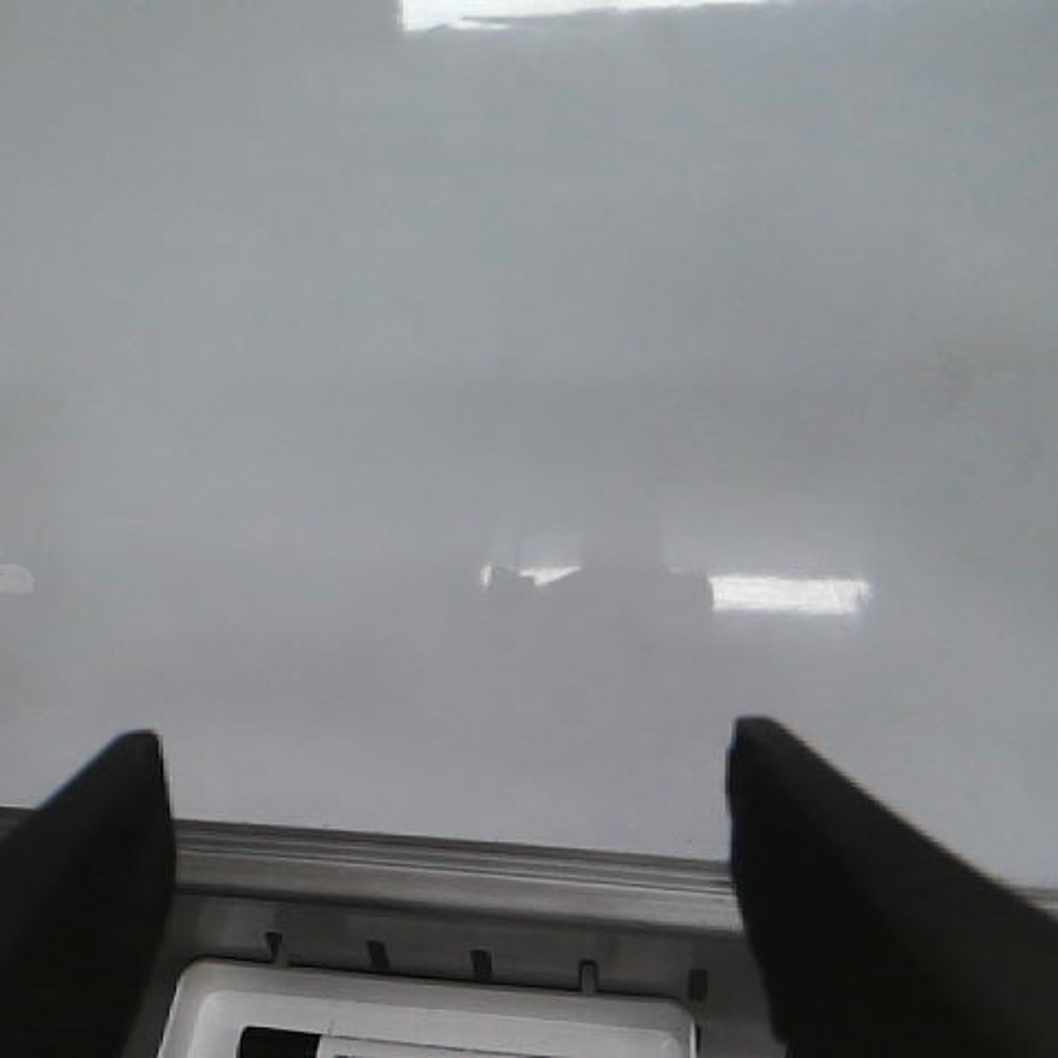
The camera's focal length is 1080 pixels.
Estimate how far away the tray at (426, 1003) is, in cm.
41.0
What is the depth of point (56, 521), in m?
0.314
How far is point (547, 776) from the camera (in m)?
0.291
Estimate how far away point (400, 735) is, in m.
0.297
